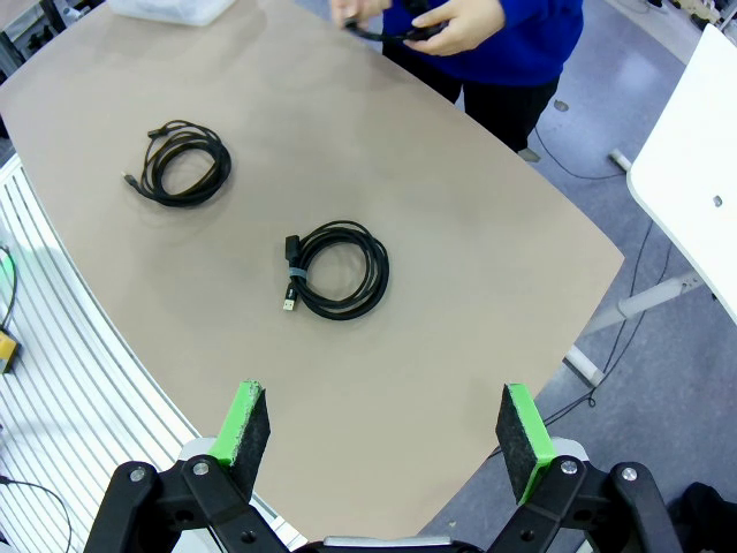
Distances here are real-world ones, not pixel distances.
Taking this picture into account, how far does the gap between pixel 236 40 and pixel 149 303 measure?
498 mm

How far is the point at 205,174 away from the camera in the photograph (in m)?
0.54

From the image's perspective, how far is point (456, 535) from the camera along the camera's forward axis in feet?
4.15

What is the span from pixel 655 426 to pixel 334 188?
5.423 ft

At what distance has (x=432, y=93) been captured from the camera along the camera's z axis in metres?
0.63

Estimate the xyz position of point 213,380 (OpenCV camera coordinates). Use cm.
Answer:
(-19.1, 11.6, 47.8)

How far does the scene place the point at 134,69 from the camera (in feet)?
2.02

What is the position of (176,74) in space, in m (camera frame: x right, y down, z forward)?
(-0.341, -0.373, 0.616)

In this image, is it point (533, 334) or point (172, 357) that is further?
point (533, 334)

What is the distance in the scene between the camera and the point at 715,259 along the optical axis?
608mm

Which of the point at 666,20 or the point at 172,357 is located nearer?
the point at 172,357

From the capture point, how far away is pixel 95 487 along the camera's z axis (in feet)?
1.77

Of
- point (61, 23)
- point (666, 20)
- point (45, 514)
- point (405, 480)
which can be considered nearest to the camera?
point (405, 480)

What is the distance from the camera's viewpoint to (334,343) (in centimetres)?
50.5

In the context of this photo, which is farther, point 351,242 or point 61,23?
point 61,23

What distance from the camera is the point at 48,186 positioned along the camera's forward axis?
1.765 ft

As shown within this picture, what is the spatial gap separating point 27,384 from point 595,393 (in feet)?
5.75

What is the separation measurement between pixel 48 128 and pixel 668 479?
2.31 meters

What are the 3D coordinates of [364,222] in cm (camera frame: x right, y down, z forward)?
(-0.7, -8.4, 55.5)

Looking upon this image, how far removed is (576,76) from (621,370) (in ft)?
5.17

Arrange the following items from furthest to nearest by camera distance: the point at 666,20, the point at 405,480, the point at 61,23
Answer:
the point at 666,20 → the point at 61,23 → the point at 405,480

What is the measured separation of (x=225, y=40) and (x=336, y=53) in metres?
0.21

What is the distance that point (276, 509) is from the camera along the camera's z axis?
0.44 metres
